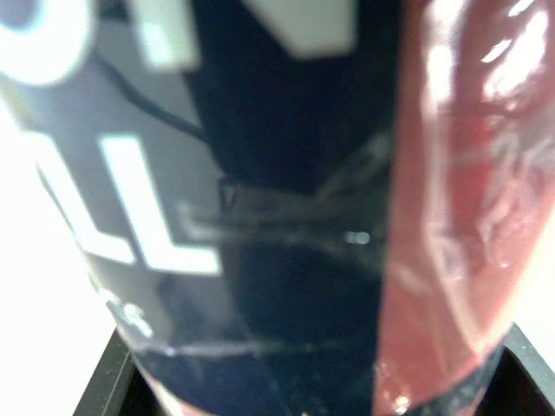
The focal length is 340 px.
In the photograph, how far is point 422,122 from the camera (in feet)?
0.179

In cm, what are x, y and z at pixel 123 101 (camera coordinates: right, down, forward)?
(-2.1, -1.4, 4.6)

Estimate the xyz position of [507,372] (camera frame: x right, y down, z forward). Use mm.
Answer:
(45, 32, 65)

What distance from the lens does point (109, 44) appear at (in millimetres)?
43

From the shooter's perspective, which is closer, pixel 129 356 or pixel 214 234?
pixel 214 234

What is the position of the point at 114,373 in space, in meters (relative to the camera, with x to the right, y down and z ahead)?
(-0.035, 0.036, 0.073)

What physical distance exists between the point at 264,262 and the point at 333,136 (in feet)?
0.067

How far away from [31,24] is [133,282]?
44mm

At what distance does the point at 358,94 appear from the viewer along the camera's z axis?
4.4cm

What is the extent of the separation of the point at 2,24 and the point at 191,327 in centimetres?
5.5

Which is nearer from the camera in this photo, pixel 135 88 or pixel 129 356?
pixel 135 88

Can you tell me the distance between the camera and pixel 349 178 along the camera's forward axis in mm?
47

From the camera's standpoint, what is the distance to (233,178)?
47mm

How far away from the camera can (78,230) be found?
0.069m

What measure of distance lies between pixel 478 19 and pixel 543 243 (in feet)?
0.190

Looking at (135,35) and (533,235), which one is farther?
(533,235)

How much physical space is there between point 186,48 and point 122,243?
38 mm

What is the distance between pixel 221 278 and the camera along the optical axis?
0.180 feet

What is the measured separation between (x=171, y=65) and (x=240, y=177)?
1.7 cm

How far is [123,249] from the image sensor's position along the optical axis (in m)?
0.063

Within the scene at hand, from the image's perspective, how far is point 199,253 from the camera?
0.184 ft
